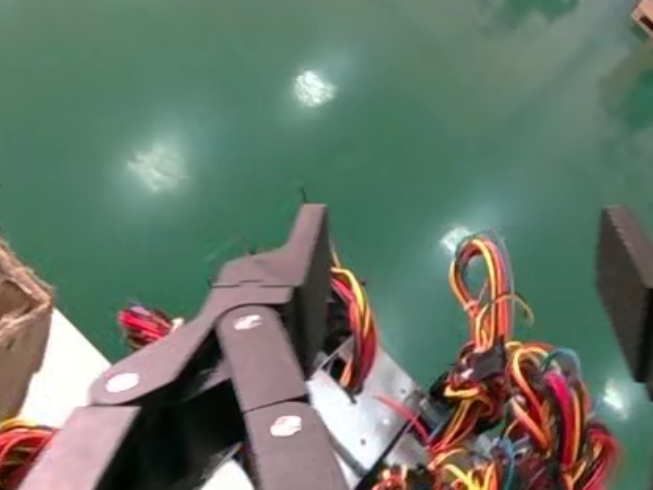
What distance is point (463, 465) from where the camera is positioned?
0.379m

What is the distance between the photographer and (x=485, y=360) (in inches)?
15.94

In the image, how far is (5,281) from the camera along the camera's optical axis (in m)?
0.430

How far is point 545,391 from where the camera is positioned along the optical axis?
35.0 cm

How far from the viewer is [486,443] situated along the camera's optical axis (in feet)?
1.353

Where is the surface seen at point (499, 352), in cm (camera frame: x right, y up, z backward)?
(10.3, -6.3, -40.2)

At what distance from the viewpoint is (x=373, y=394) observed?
1.415 ft

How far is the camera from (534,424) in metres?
0.334

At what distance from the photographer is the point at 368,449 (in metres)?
0.403

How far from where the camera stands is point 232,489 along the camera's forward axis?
351mm
